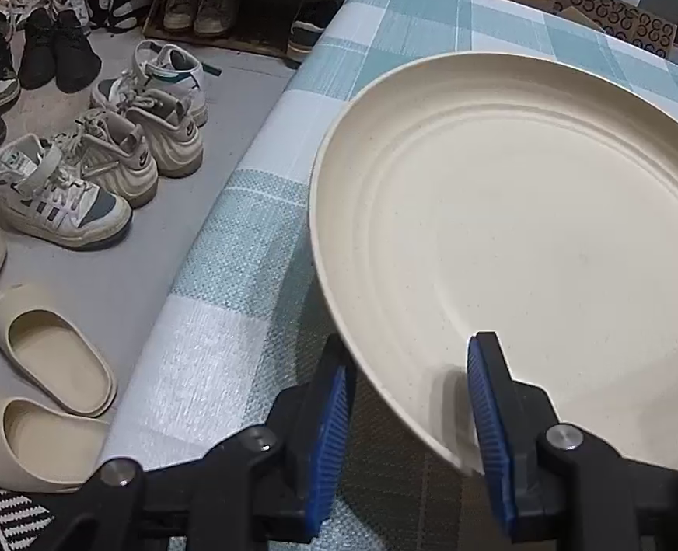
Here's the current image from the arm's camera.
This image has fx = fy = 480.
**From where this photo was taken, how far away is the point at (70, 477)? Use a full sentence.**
The distance between the lens and the point at (70, 477) is 48.5 centimetres.

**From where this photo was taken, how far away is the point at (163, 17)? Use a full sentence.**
The distance between the lens and the point at (163, 17) is 106.5 centimetres.

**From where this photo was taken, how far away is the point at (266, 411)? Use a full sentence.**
The distance between the lens and the point at (266, 411) is 15.1 centimetres.

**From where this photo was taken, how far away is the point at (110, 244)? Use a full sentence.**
The distance between the lens and the point at (110, 244) is 70.8 centimetres.

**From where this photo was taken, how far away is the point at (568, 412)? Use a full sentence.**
The distance between the lens and the point at (568, 412) is 12.8 centimetres.

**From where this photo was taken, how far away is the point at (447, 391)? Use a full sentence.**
The distance between the lens and the point at (447, 391) is 12.3 centimetres.

